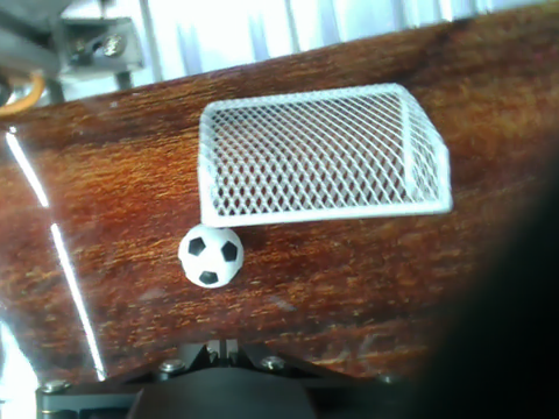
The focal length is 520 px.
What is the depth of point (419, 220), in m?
0.299
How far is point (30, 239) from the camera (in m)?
0.308
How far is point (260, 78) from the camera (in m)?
0.294
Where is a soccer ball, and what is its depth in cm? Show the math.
Pixel: (211, 249)
Edges: (178, 252), (241, 261)
Apparent size = sqrt((241 - 178)**2 + (261 - 252)**2) = 64 px
Actual size ~ 3.4 cm
Depth = focal length * actual size / apparent size = 520 * 3.4 / 64 = 27.6 cm
